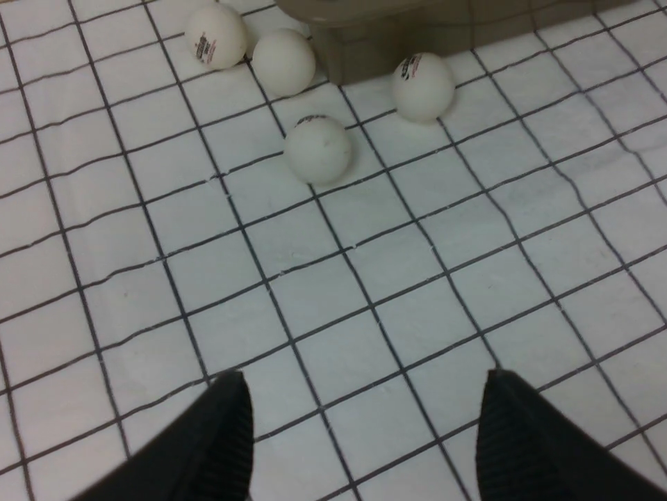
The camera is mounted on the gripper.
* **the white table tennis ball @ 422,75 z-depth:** 377 millimetres
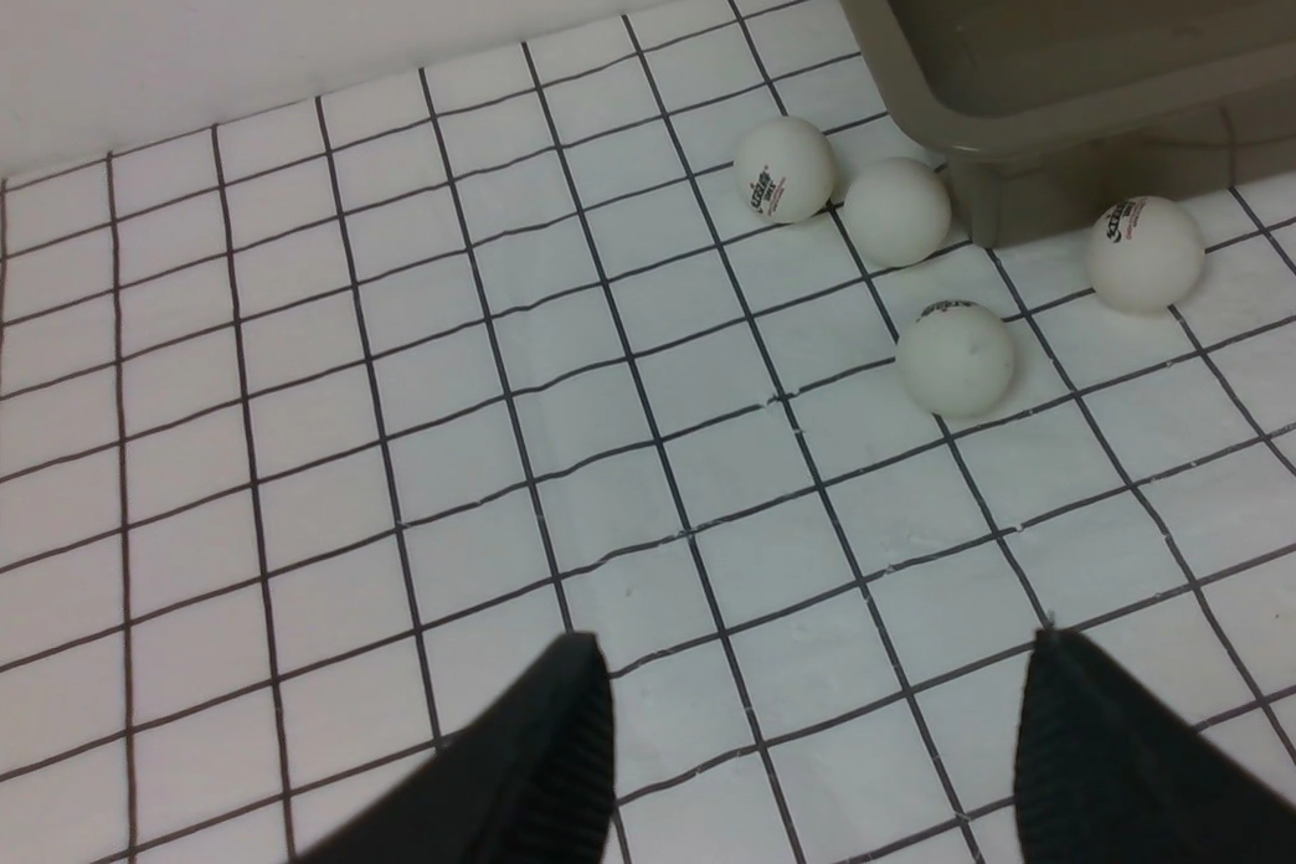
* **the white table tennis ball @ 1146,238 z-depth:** 382 millimetres
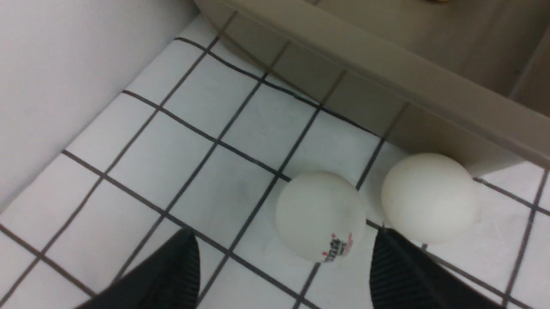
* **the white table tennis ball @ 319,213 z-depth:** 160 millimetres
